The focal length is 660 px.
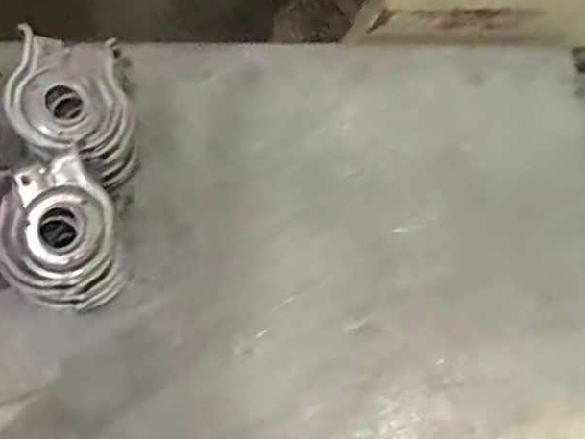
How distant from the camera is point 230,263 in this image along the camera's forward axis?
68.0 cm

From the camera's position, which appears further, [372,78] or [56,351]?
[372,78]

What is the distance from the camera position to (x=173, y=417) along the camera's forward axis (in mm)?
622

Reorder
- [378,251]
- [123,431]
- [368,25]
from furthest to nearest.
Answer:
[368,25] > [378,251] > [123,431]

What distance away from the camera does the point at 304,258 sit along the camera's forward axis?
2.226 feet

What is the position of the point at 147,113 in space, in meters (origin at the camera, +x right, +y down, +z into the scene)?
(-0.163, -0.119, 0.733)

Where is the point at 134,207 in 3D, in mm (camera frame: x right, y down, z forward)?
(-167, -13, 694)

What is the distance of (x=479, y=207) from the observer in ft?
2.275

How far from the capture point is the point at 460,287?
66.8 cm

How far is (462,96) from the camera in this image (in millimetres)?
733

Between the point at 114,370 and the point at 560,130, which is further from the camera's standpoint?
the point at 560,130

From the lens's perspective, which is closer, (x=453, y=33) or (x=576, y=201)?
(x=576, y=201)

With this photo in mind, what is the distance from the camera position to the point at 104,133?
64.6 cm

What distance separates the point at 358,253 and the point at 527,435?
236 mm

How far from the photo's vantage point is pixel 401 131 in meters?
0.725

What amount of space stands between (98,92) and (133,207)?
12.4 cm

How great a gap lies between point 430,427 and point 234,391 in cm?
18.9

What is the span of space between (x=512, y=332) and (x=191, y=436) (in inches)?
12.86

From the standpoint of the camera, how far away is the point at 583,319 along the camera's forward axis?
25.67 inches

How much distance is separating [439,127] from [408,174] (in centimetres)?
6.6

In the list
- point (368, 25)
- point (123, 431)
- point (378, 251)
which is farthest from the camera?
point (368, 25)

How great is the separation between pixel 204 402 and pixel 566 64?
54.7 cm

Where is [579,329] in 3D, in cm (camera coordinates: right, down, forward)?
(28.5, 10.8, 65.1)
